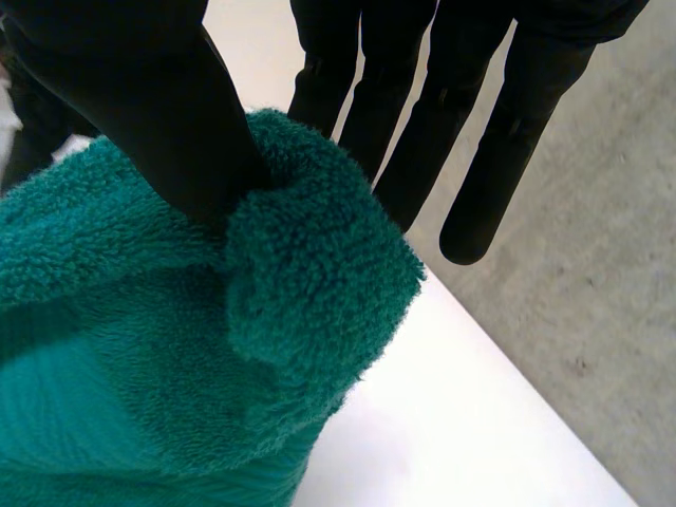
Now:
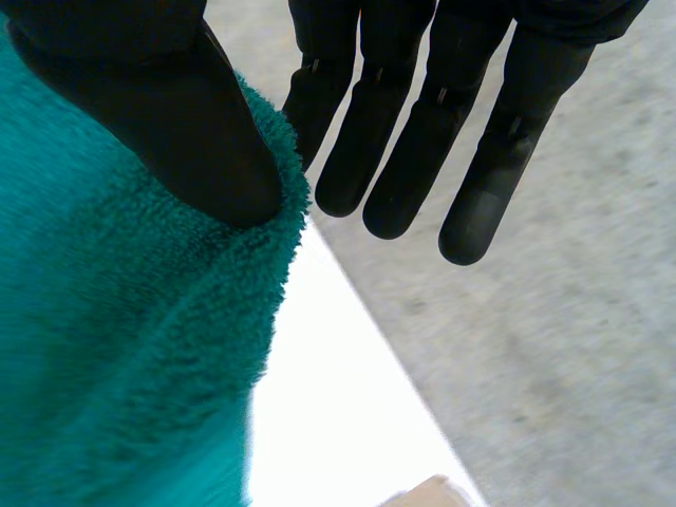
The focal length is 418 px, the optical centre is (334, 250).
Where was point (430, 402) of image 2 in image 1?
[622, 476]
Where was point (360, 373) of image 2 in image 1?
[535, 451]
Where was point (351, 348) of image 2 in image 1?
[518, 423]
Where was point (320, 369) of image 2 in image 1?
[494, 454]
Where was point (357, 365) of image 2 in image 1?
[530, 443]
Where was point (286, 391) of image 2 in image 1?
[467, 485]
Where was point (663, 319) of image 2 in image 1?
out of view
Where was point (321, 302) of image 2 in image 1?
[478, 377]
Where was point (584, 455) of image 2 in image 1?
out of view
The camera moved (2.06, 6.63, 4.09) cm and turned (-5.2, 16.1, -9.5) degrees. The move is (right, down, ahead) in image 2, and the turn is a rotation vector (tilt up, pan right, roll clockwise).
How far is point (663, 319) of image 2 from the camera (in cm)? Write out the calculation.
Match in image 1: out of view, so can't triangulate
Depth by eye ≈ 47.6 cm
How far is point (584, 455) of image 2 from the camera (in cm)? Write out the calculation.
Match in image 1: out of view, so can't triangulate
Depth by eye ≈ 51.2 cm
